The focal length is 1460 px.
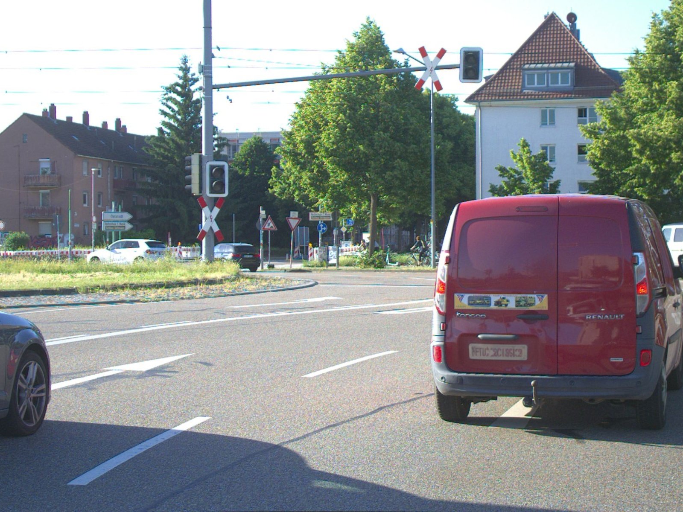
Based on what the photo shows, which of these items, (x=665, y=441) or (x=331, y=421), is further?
(x=331, y=421)

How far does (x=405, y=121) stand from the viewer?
232 ft

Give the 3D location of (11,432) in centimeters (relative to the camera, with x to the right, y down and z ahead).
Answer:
(-228, 121, 1004)

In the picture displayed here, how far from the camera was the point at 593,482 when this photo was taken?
902 cm

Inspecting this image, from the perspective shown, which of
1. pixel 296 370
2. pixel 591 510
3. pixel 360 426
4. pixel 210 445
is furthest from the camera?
pixel 296 370

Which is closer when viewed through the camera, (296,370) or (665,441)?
(665,441)

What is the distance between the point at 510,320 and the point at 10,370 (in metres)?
3.50

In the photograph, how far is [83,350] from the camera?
17.1 m

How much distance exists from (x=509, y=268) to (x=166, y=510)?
3501mm

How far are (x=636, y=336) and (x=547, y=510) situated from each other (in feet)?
8.02

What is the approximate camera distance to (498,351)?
1044 centimetres

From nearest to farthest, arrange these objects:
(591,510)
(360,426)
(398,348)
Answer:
(591,510) → (360,426) → (398,348)

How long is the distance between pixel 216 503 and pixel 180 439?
239cm

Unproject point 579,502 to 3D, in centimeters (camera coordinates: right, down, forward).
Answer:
(134, 138, 827)

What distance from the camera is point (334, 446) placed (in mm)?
10346

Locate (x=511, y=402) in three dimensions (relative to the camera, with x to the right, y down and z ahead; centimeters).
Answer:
(119, 103, 1032)

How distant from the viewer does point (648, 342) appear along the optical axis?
10229mm

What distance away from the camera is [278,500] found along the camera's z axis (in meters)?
8.33

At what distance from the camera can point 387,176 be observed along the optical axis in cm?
7081

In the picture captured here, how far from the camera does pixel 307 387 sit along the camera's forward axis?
1371 centimetres

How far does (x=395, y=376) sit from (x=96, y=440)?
4.92 m

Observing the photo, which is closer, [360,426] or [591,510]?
[591,510]

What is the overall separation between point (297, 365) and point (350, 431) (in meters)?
4.62
